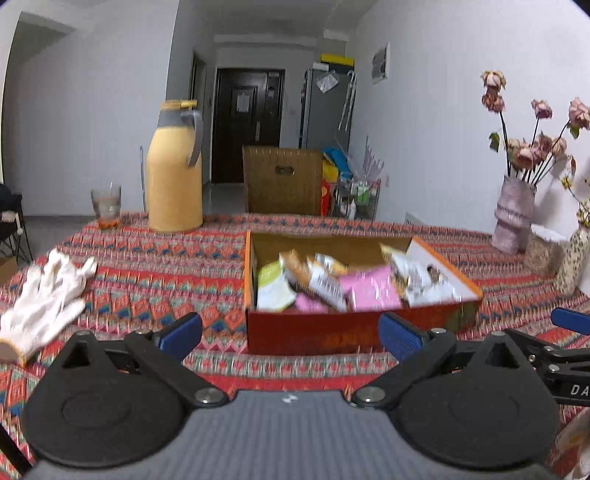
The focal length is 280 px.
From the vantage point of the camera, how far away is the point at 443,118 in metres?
1.255

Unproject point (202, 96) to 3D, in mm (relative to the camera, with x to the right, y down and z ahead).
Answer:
(-1401, -2194, 3660)

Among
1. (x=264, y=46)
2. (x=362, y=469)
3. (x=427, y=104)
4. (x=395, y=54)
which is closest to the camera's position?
(x=362, y=469)

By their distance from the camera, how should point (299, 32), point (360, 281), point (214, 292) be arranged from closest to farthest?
point (360, 281), point (214, 292), point (299, 32)

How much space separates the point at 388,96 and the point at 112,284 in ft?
7.438

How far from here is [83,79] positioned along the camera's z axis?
195.9 centimetres

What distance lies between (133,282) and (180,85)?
3.061 meters

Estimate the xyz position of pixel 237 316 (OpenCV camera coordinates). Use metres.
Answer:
(-0.078, 0.103, 0.359)

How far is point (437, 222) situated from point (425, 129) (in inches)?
23.08

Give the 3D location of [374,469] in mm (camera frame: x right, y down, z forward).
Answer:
(14, 41, 35)

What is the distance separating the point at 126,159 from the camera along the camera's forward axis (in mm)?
2427

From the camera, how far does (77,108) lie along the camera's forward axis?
2.076m

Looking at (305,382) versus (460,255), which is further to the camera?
(460,255)

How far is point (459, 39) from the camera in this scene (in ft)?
3.176

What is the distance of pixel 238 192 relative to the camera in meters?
4.287

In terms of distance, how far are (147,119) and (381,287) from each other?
9.331 feet

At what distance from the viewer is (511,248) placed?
2.226ft

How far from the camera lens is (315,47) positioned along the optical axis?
3860 millimetres

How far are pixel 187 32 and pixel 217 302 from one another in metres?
3.376

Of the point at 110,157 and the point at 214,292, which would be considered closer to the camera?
the point at 214,292

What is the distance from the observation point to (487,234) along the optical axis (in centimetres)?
84.2

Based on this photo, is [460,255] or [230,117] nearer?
[460,255]

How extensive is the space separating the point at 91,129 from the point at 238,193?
244.6 cm
